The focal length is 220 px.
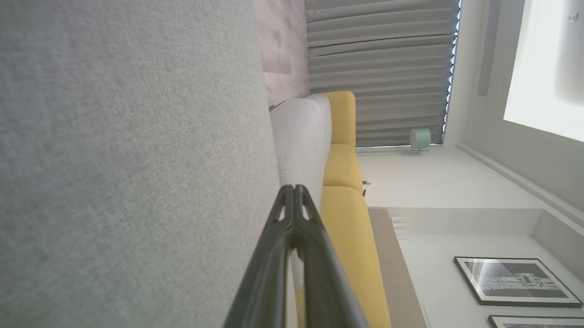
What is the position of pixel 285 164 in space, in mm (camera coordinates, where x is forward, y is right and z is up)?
(647, -17, 26)

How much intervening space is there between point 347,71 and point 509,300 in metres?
3.10

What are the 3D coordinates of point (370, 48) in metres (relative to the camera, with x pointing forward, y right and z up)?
(3.130, 1.123, 1.781)

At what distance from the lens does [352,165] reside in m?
2.14

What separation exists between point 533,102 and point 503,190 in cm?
92.1

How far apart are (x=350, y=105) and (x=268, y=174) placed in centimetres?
264.2

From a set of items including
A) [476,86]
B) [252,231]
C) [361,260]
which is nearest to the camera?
[252,231]

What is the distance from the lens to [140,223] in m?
0.12

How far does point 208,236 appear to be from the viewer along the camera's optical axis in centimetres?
18.4

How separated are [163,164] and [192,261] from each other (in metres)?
0.08

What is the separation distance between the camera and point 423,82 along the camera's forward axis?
10.412 feet

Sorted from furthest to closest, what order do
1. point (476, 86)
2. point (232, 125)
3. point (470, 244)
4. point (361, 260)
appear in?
1. point (476, 86)
2. point (470, 244)
3. point (361, 260)
4. point (232, 125)

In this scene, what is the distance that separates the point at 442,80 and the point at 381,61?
916 millimetres

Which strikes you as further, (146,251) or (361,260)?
(361,260)

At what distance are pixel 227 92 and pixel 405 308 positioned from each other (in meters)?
1.34

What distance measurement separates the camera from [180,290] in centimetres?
15.3

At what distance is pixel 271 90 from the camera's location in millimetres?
1551

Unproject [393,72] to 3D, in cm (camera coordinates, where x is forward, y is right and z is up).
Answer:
(319.0, 148.1, 147.6)

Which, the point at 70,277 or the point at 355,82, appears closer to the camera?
the point at 70,277

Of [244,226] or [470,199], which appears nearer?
[244,226]

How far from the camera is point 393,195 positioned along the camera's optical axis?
213.5 centimetres

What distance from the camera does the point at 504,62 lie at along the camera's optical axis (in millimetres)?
2407

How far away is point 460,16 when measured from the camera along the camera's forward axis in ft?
9.01
